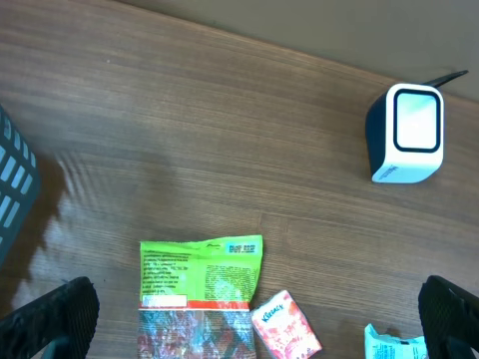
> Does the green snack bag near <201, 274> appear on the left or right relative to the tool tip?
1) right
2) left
2
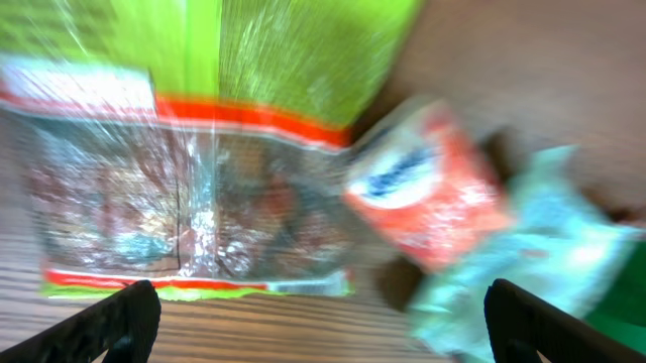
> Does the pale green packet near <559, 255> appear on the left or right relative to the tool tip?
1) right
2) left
1
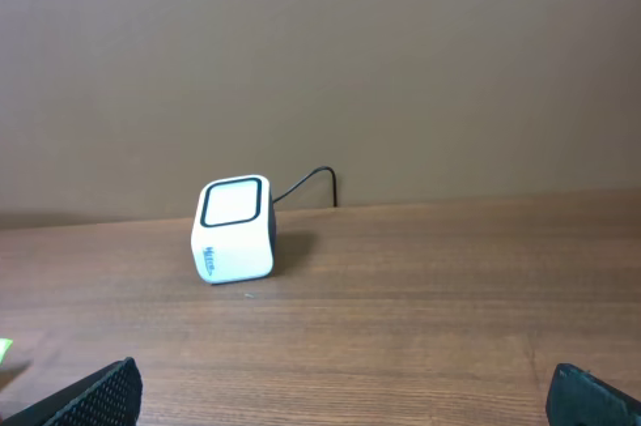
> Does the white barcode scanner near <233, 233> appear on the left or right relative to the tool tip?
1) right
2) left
2
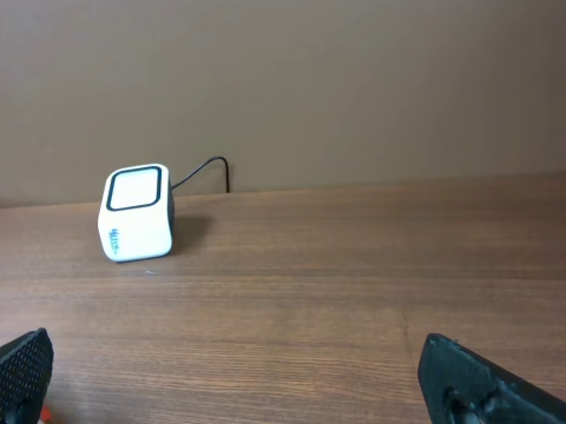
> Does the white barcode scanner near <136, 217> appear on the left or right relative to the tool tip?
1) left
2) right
1
